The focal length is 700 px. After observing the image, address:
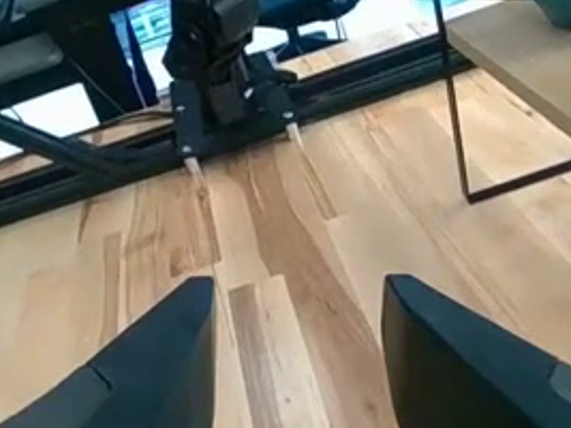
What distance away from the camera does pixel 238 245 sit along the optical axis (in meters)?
0.58

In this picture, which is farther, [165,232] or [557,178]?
[165,232]

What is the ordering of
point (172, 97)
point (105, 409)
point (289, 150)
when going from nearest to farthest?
point (105, 409) → point (289, 150) → point (172, 97)

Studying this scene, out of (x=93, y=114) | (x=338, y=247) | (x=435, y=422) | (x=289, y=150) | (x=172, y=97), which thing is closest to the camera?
(x=435, y=422)

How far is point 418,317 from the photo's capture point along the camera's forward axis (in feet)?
0.29

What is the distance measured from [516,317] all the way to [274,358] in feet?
0.51

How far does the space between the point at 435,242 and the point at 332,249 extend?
7.9cm

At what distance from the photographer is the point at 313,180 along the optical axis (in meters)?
0.64

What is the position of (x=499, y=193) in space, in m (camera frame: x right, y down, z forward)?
(0.166, -0.017, 0.552)

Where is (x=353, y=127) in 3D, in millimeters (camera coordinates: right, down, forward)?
(68, -88, 702)

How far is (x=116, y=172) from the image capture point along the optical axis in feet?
2.37

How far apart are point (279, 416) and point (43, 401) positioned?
0.38m

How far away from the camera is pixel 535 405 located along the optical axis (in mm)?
68

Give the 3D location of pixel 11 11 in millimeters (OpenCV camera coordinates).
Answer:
(-463, -341, 1121)

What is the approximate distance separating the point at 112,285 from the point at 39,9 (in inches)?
22.10

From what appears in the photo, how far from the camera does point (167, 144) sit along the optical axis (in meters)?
0.74

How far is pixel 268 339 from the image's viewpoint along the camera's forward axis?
482 millimetres

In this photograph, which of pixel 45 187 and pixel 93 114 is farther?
pixel 93 114

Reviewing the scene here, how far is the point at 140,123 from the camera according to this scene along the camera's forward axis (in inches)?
32.58

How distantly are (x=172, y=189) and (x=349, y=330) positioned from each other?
29.0 centimetres

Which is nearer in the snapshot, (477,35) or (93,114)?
(477,35)

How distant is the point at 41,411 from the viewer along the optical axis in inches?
2.45

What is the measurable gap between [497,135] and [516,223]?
13.0cm
